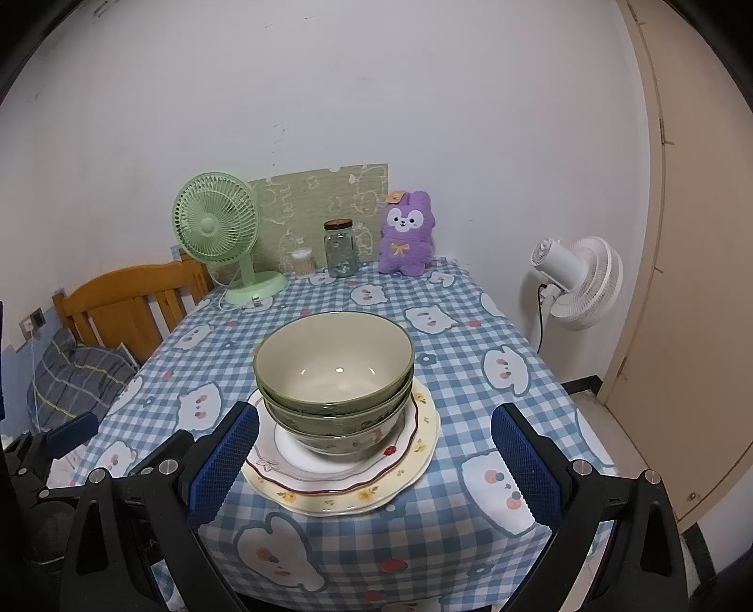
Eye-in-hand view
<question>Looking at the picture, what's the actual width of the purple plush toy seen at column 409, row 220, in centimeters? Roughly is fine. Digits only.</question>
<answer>12</answer>
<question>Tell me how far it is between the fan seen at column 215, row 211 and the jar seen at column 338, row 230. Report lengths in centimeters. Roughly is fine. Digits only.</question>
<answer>30</answer>
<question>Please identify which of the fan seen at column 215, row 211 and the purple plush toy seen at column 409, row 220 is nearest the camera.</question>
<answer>fan</answer>
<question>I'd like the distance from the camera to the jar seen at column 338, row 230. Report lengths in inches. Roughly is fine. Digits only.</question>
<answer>26</answer>
